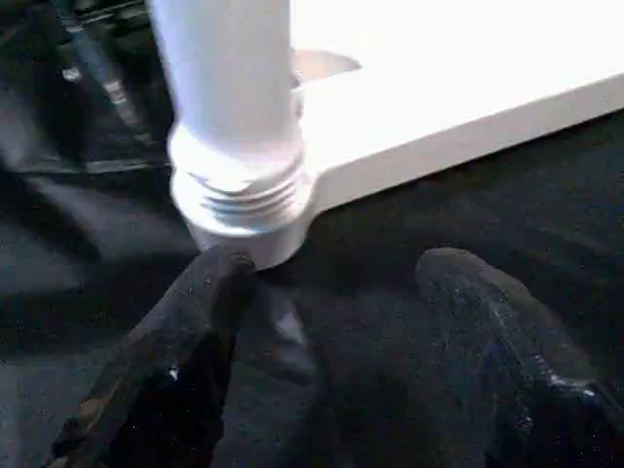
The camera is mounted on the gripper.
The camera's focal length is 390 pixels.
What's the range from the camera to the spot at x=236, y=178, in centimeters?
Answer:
It's about 12.3 cm away.
